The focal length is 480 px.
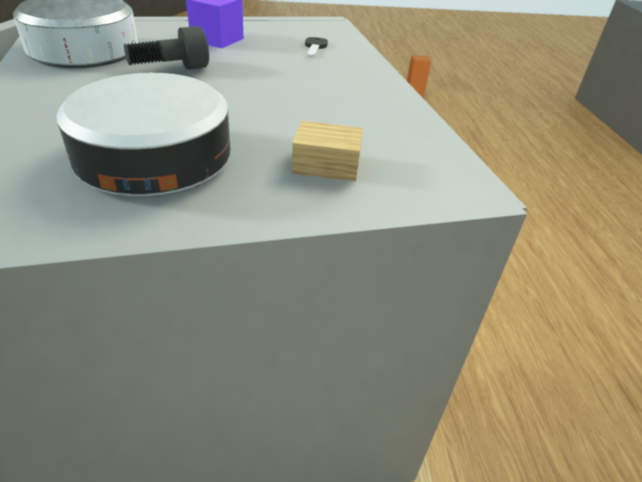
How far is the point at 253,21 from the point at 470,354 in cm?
124.6

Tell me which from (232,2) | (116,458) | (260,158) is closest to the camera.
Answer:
(260,158)

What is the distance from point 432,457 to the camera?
47.41 inches

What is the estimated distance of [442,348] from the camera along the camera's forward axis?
1.035 ft

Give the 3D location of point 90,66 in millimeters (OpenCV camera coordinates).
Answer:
(-177, -134, 366)

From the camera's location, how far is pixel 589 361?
1468mm

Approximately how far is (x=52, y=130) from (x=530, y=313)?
1.610m

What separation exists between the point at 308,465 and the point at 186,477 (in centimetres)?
9.4

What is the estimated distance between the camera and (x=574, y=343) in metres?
1.521

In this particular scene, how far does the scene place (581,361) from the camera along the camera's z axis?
146.8 cm

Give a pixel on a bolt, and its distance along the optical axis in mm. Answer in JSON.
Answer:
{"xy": [172, 49], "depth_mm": 358}

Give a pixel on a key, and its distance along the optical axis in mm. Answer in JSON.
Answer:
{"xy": [315, 45], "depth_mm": 432}

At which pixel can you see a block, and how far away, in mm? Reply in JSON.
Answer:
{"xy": [327, 150], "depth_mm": 256}

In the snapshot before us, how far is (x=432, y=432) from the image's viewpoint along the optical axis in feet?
1.293

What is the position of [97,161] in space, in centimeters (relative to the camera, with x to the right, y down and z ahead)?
(-10.6, -3.8, 22.5)

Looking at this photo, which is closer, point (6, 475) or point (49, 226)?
point (49, 226)

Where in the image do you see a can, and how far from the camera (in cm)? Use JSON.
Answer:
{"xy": [75, 31], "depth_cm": 34.6}

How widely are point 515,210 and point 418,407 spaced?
0.181m

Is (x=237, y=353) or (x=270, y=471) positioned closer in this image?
(x=237, y=353)

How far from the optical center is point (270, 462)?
360 mm

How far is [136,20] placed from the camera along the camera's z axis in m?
0.465
